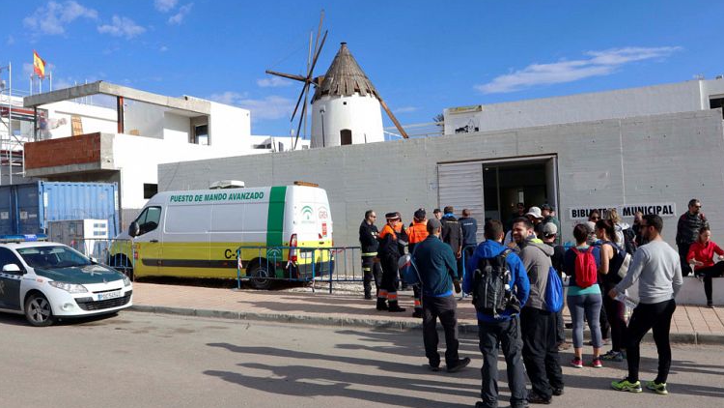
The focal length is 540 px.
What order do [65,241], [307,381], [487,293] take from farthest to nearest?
[65,241] > [307,381] > [487,293]

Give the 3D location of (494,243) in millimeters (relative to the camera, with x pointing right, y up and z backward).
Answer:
(1219, -359, -4903)

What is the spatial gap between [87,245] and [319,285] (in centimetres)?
755

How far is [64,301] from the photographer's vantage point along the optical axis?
8.75 metres

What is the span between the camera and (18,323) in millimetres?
9342

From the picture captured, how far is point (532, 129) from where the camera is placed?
1332 centimetres

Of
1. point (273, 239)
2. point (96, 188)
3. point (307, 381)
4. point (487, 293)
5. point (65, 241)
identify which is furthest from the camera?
point (96, 188)

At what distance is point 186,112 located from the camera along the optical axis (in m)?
27.8

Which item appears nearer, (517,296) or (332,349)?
(517,296)

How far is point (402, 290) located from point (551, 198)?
15.7 ft

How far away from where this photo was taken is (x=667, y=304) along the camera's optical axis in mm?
5037

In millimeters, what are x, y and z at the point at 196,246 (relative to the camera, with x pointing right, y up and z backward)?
(-4015, -1019, -13005)

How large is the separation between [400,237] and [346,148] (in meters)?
6.38

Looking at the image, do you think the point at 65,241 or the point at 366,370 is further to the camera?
the point at 65,241

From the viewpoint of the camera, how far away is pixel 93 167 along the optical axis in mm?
20890

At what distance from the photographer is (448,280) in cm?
606

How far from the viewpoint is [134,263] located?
13913mm

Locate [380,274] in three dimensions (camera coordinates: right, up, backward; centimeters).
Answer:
(36, -132, -1012)

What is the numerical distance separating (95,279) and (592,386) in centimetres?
794

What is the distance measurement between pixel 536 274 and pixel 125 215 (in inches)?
725

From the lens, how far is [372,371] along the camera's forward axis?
240 inches

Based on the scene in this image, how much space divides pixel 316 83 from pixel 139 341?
80.7 feet
